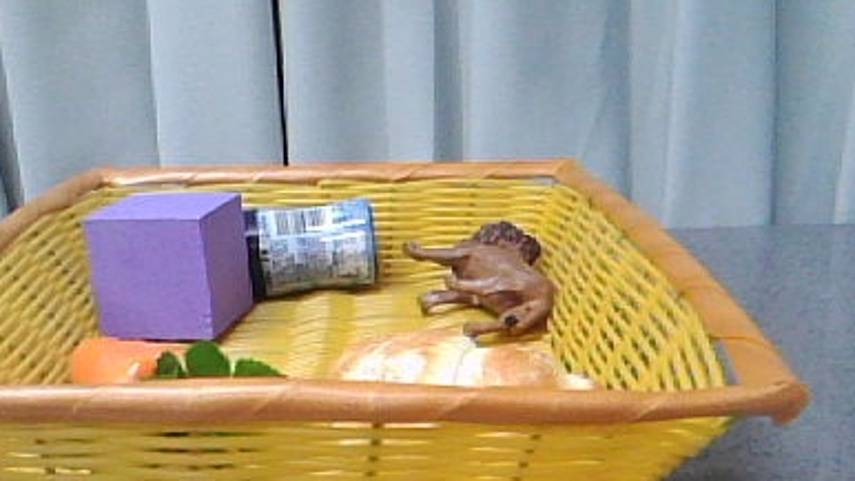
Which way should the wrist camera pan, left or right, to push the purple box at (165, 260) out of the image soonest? right
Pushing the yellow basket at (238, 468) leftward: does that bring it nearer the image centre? no
